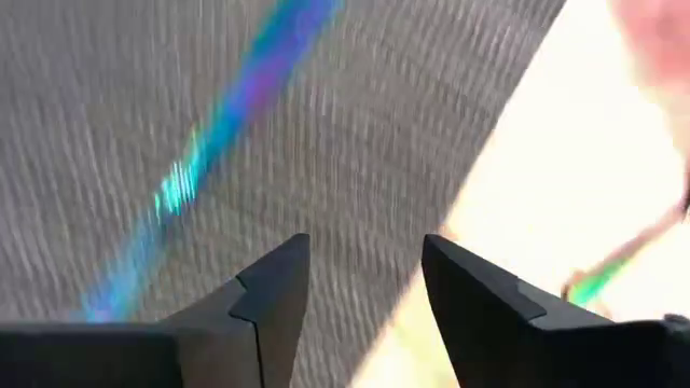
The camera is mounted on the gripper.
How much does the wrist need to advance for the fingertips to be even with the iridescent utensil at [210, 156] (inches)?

roughly 1.9 inches

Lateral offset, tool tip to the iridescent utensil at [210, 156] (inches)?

left: 2.7 inches

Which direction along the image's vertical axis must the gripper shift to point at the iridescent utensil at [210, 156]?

up

